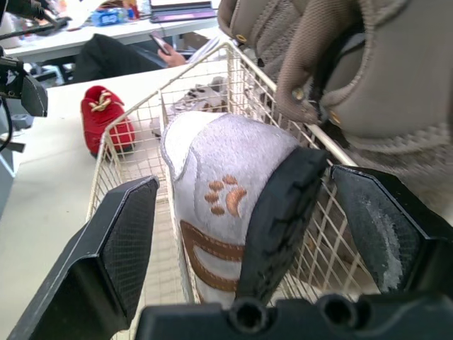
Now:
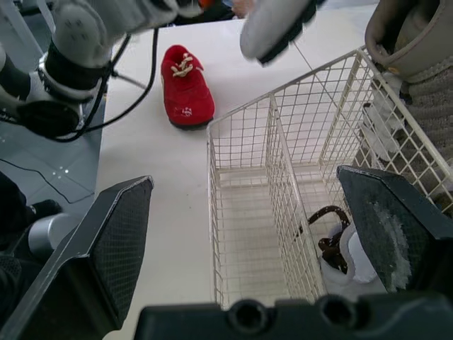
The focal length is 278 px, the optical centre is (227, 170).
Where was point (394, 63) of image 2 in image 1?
[235, 27]
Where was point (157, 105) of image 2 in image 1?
[77, 139]
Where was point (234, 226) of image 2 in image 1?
hidden
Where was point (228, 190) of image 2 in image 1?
hidden
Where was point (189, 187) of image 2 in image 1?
hidden
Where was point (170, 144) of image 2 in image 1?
[89, 172]
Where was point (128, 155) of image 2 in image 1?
[42, 188]
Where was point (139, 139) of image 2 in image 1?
[56, 173]
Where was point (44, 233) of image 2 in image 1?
out of view
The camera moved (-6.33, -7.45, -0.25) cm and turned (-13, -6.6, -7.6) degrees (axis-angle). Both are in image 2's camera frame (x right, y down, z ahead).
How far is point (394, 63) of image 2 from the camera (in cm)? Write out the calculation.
Same point in image 1: (235, 27)
Lens distortion: small
Without the rotation = (235, 27) rotated by (13, 6.6, 7.6) degrees = (298, -63)
Disparity in y = -63 - 63 = -126 px
Pixels from centre = -63 - 170 = -233 px
Depth = (focal length * move down - pixels from centre * move ahead) / disparity = (278 * (-7.45) - (-233) * (-0.25)) / (-126) = (-2071.1 - 58.25) / (-126) = -2129.35 / (-126) = 16.9 cm
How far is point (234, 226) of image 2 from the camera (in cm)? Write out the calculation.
Same point in image 1: hidden, so can't triangulate
Depth by eye ~ 33.4 cm
